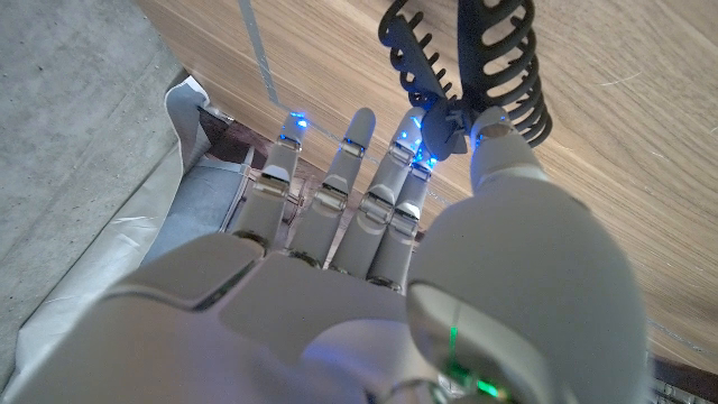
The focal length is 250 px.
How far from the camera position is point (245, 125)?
67.3cm

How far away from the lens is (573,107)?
199mm

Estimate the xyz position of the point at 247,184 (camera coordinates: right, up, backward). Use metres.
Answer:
(-0.313, 0.065, -0.672)

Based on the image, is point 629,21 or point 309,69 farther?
point 309,69

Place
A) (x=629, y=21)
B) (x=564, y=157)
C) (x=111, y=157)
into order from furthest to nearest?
(x=111, y=157) → (x=564, y=157) → (x=629, y=21)

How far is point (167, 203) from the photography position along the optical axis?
55.9cm

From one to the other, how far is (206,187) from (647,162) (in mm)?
739

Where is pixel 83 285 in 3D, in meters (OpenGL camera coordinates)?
(-0.571, -0.141, -0.508)

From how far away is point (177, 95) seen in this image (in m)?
0.552

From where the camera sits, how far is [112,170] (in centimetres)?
49.9

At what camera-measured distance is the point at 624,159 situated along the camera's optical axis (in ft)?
0.717

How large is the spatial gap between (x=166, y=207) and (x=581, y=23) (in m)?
0.709

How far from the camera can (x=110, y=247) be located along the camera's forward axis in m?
0.529

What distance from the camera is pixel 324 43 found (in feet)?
0.873

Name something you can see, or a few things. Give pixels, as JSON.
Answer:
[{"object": "clip", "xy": [471, 67]}]

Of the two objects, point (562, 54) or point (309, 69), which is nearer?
point (562, 54)

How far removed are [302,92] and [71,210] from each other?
482 millimetres
